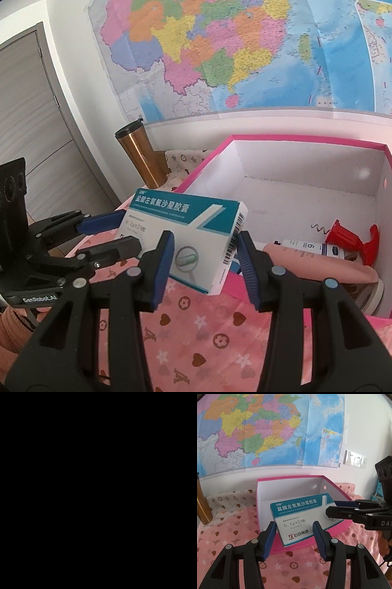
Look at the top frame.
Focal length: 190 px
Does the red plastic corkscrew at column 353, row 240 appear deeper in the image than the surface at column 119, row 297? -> Yes
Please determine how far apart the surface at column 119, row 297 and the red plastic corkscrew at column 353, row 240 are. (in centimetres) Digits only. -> 25.9
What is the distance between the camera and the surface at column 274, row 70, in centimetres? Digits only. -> 23.7
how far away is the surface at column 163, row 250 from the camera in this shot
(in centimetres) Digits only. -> 9.6
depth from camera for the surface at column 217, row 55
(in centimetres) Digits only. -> 28.1
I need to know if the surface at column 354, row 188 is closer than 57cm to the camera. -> Yes
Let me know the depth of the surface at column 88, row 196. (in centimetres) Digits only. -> 128.9
